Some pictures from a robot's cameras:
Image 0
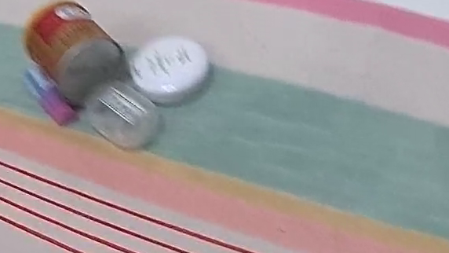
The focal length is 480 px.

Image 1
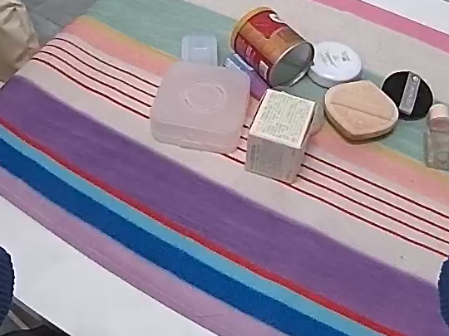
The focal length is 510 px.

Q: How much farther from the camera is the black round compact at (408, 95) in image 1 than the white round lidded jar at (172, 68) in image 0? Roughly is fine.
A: 135 millimeters
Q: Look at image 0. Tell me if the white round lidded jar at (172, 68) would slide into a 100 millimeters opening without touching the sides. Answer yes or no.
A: yes
